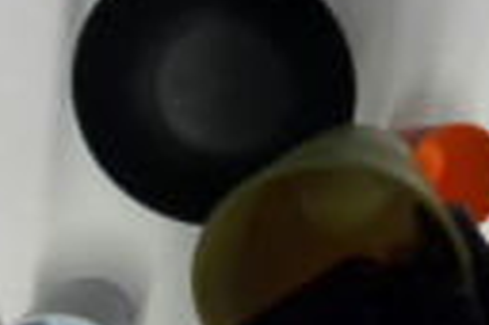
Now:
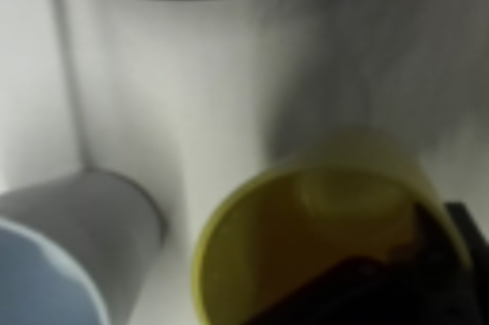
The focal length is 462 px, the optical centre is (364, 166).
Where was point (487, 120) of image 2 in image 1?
hidden
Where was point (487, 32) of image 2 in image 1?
hidden
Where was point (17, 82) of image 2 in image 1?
[67, 219]
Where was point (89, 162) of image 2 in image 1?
[97, 271]
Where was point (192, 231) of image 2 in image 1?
[151, 320]
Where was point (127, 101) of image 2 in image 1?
[133, 239]
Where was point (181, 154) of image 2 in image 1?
[157, 273]
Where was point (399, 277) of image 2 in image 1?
on the gripper
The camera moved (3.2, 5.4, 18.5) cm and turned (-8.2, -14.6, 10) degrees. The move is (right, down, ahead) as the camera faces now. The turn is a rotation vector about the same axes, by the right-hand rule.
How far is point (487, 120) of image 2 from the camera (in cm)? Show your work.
Match in image 1: hidden, so can't triangulate
Depth ≈ 21.7 cm
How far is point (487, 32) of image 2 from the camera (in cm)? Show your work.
Match in image 1: hidden, so can't triangulate
Depth ≈ 20.7 cm
